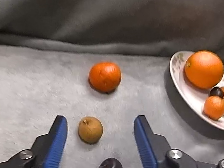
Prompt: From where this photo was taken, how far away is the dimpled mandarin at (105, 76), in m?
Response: Its depth is about 0.22 metres.

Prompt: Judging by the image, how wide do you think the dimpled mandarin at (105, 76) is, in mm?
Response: Probably around 41 millimetres.

